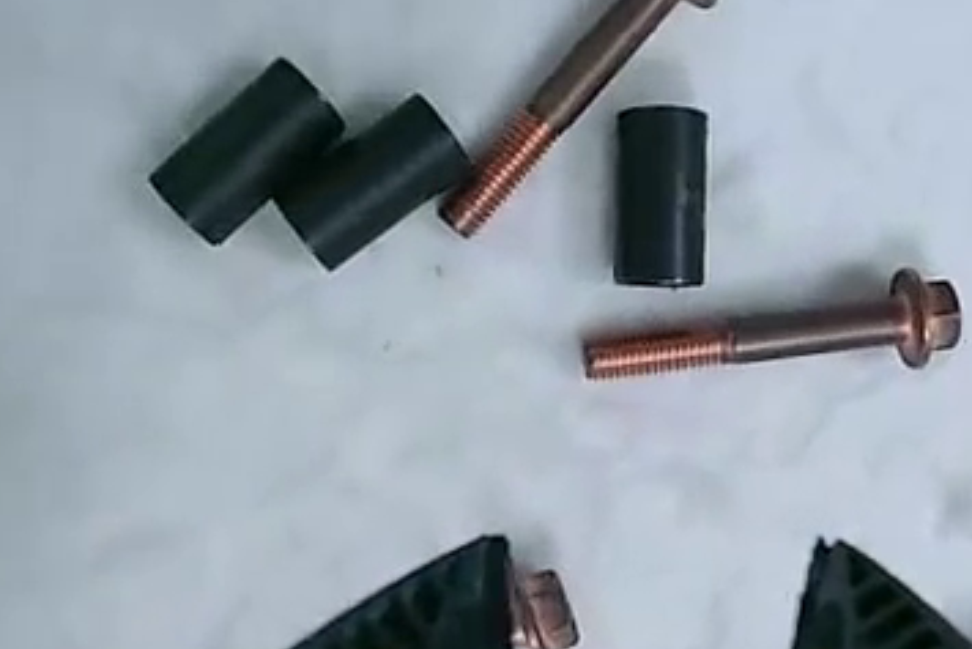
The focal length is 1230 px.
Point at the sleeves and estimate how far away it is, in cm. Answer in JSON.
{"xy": [663, 198], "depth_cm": 23.0}
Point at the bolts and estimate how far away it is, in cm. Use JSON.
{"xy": [576, 75], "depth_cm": 23.2}
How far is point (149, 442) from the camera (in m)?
0.234
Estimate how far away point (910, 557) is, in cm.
25.5
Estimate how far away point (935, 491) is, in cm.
25.5
